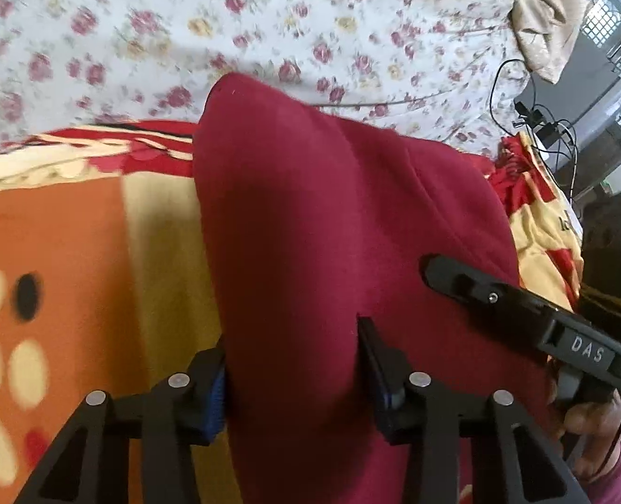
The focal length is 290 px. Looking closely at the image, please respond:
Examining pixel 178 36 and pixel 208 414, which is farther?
pixel 178 36

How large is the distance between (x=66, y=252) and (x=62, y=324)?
53 mm

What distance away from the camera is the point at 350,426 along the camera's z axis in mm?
93

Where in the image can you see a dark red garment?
(329,236)

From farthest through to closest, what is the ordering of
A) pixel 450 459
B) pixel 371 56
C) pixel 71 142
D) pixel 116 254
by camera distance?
pixel 371 56, pixel 71 142, pixel 116 254, pixel 450 459

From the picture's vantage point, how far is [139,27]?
0.170 m

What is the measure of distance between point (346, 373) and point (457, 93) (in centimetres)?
50.8

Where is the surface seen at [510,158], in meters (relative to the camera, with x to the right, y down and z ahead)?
(0.362, -0.166, 0.411)

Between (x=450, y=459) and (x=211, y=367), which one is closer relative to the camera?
(x=450, y=459)

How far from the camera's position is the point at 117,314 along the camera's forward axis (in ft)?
0.469

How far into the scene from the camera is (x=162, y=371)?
0.139 metres

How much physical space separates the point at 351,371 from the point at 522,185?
48.0cm

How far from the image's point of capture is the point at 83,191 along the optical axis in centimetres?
17.8

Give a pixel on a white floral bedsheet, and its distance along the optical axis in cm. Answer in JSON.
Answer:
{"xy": [216, 14], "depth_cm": 20.2}

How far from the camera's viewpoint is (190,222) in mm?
197

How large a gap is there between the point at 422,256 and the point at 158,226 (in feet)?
0.569

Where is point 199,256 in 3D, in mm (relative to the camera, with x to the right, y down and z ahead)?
(-75, 3, 186)

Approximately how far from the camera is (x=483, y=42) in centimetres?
37.9

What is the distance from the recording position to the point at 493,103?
48.2 cm
